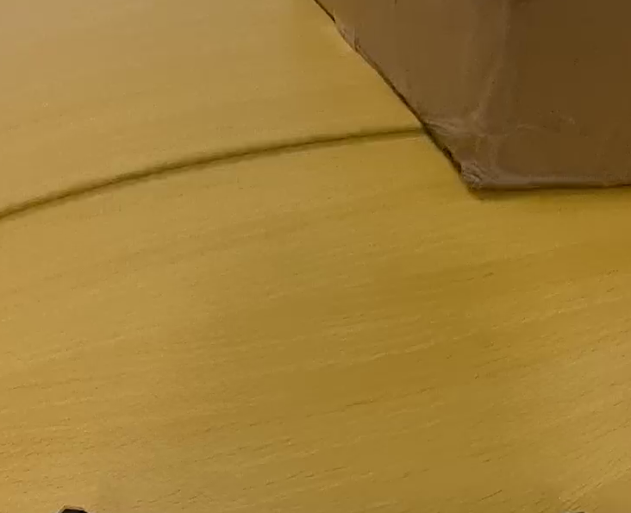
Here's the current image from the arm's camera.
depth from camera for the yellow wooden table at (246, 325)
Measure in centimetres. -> About 14.5 centimetres.
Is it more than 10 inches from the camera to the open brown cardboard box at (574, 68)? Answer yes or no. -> No
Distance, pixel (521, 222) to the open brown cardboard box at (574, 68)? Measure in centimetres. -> Roughly 5.8 centimetres in a straight line.
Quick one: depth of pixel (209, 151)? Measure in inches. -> I'd estimate 8.2 inches.
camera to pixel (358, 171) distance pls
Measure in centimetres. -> It's 19.7 centimetres away.
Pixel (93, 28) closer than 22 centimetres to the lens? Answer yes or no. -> No
